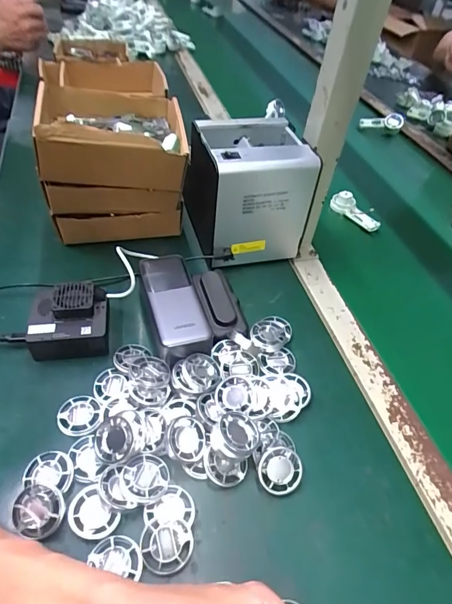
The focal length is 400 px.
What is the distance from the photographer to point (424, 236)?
0.61 meters

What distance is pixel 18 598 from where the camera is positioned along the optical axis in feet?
0.77

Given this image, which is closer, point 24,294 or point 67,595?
point 67,595

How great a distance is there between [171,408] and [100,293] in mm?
148

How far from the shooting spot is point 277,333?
45.1cm

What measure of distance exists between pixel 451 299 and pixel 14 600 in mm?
573

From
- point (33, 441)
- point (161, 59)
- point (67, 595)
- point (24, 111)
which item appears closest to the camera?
point (67, 595)

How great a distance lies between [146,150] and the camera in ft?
1.45

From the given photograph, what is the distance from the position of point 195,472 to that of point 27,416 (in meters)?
0.17

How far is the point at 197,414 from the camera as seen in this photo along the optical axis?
1.230 feet

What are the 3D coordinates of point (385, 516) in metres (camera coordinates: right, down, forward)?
(0.135, 0.182, 0.342)

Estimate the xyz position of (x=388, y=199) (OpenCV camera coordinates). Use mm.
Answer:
(259, -162, 649)

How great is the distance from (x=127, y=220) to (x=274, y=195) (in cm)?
19.0

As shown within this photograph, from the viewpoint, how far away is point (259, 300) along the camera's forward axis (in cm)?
50.2

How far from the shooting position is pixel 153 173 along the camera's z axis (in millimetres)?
467

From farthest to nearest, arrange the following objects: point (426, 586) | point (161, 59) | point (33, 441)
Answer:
point (161, 59) > point (33, 441) > point (426, 586)

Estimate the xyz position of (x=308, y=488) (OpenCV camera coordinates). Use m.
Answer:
(0.073, 0.164, 0.354)

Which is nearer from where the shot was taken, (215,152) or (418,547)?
(418,547)

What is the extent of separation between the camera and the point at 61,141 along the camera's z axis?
41.9cm

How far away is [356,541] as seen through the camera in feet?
1.08

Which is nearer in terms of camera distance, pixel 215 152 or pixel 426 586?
pixel 426 586

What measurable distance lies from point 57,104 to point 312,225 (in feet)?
1.23

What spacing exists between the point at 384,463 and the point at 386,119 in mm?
818
